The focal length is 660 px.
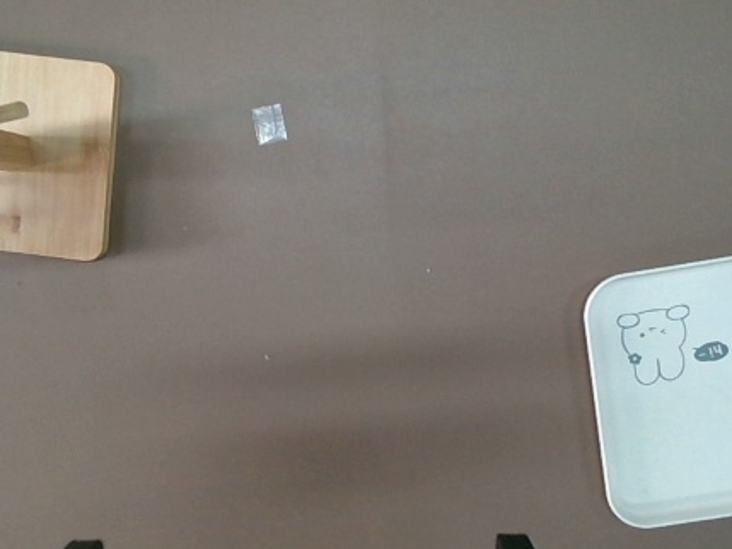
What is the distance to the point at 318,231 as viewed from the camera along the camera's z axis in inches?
21.33

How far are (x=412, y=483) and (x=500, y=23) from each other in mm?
382

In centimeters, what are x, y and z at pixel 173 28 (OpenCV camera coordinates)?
(-15.4, -19.6, 52.9)

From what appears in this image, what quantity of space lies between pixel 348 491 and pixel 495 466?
4.98 inches

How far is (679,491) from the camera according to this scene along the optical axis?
1.819ft

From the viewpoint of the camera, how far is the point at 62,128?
1.719ft

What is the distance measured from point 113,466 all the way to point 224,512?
10.4 centimetres

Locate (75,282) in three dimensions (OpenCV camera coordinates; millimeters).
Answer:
(-243, 7, 545)

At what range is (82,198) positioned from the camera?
529 mm

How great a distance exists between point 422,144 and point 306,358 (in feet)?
0.65

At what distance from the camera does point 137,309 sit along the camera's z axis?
0.55 metres

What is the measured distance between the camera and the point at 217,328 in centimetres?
54.8

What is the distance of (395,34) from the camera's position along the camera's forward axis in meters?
0.53

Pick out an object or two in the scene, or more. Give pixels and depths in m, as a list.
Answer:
- small pale scrap [272,123]: 0.535 m

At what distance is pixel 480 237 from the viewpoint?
54.2 cm
